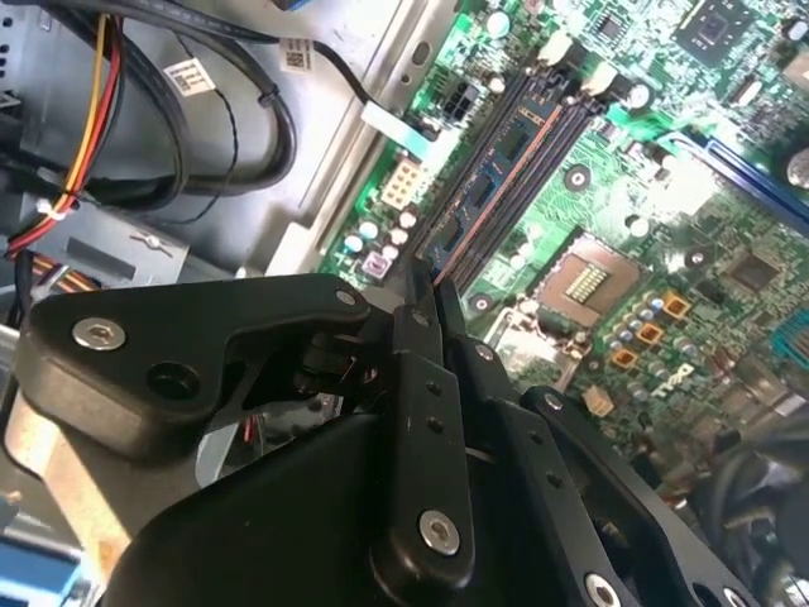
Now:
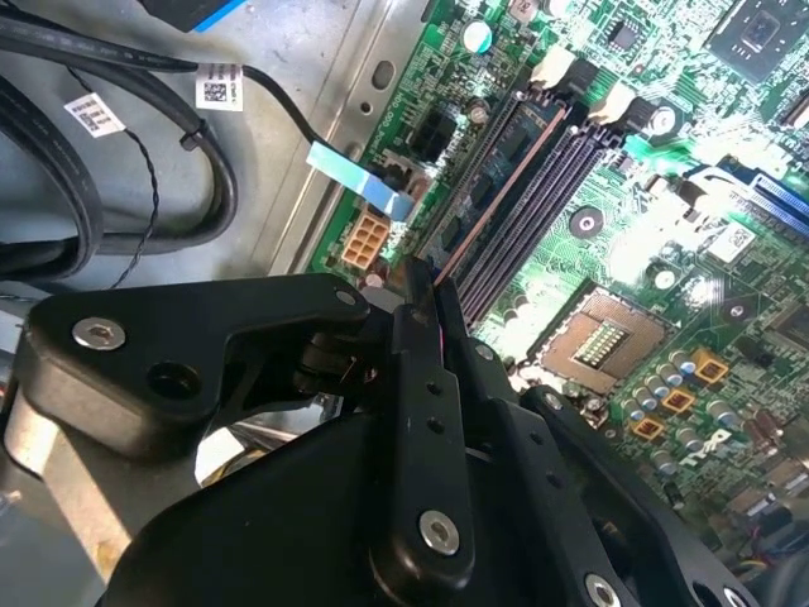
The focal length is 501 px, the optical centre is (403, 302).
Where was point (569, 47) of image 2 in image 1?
[568, 35]
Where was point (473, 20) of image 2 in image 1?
[495, 11]
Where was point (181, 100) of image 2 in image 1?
[259, 66]
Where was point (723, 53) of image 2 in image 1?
[685, 44]
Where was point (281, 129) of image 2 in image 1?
[339, 92]
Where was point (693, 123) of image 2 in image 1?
[662, 98]
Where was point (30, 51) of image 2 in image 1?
[160, 22]
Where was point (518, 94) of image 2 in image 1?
[527, 70]
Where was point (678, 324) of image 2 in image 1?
[650, 267]
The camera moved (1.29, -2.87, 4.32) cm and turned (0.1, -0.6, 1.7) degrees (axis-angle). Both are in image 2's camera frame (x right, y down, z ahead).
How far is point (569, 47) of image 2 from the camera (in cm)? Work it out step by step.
In image 1: (568, 35)
Lens distortion: small
Without the rotation = (568, 35) rotated by (-0.1, 0.6, -1.7) degrees = (566, 30)
Disparity in y = 30 - 47 = -17 px
Pixels from centre = 30 - 302 = -272 px
Depth = (focal length · move down - pixels from centre · move ahead) / disparity = (501 · (-2.87) - (-272) · 4.32) / (-17) = (-1437.87 - (-1175.04)) / (-17) = -262.83 / (-17) = 15.5 cm
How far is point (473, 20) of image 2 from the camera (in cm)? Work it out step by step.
In image 1: (495, 11)
Lens distortion: small
Without the rotation = (495, 11) rotated by (-0.1, 0.6, -1.7) degrees = (492, 9)
Disparity in x = 492 - 473 = 19 px
Pixels from centre = 492 - 403 = 89 px
Depth = (focal length · move right - pixels from centre · move ahead) / disparity = (501 · 1.29 - 89 · 4.32) / 19 = (646.29 - 384.48) / 19 = 261.81 / 19 = 13.8 cm
